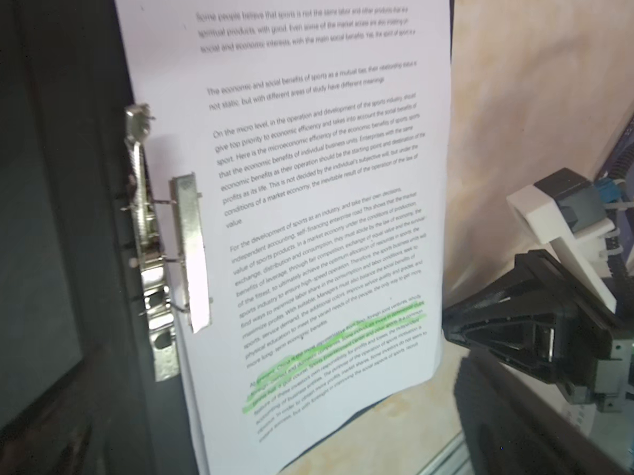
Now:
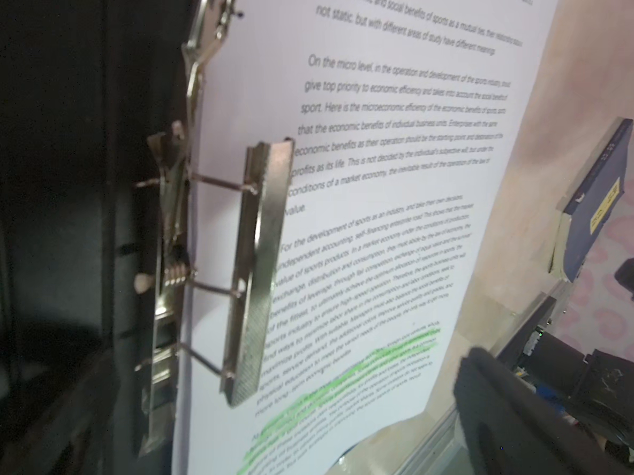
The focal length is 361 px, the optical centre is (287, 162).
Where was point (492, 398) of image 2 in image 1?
on the gripper
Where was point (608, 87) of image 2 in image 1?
[594, 68]
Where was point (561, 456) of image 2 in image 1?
on the gripper
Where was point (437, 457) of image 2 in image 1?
hidden
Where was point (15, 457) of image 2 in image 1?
on the gripper
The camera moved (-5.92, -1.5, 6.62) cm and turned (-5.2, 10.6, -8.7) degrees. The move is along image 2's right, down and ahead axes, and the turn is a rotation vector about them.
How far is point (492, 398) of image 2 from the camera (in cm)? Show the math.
Same point in image 1: it moves with the camera, so can't triangulate
Depth ≈ 7.9 cm
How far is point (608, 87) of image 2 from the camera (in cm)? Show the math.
Same point in image 1: (594, 68)
Lens distortion: small
Corrected for the turn = (594, 68) rotated by (5.2, -10.6, 8.7) degrees = (510, 85)
Disparity in x = 510 - 608 = -98 px
Pixels from centre = 510 - 287 = 223 px
Depth = (focal length · move right - pixels from centre · move ahead) / disparity = (361 · (-5.92) - 223 · 6.62) / (-98) = (-2137.12 - 1476.26) / (-98) = -3613.38 / (-98) = 36.9 cm
